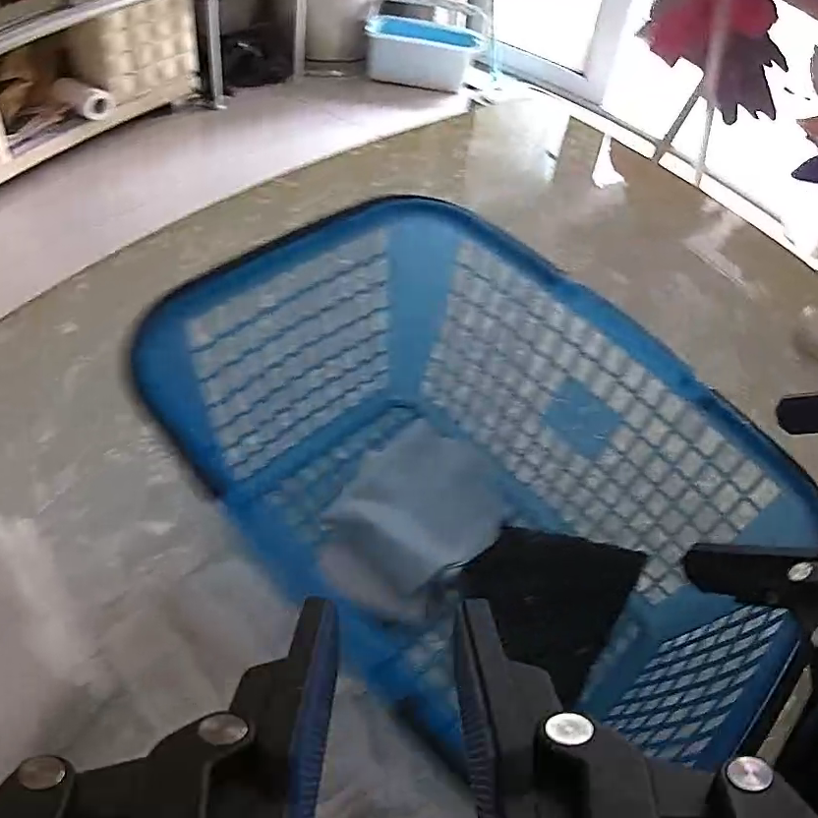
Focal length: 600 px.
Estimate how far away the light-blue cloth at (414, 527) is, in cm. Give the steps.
Real span ≈ 6.7 cm
Opposite edges: (358, 474), (457, 567)
Span in pixels = √((457 − 358)² + (567 − 474)²) = 136 px
Distance = focal length × real span ÷ span in pixels = 600 × 6.7 ÷ 136 = 29.6 cm
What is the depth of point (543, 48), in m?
1.624
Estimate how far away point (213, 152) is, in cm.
128.6
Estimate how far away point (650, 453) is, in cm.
25.5
